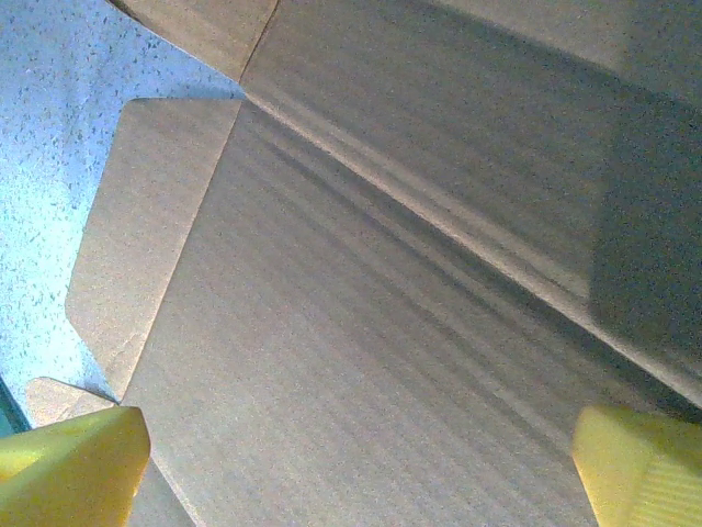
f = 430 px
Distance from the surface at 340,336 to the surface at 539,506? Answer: Looks like 0.071 m.
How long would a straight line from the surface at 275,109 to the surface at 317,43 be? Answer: 0.026 m or so.
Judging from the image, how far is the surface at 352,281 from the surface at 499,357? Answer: 0.049 m
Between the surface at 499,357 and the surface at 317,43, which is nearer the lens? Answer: The surface at 499,357 is in front.
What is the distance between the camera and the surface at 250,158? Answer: Looks like 0.160 m.
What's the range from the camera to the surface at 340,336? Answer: Roughly 0.139 m from the viewpoint.
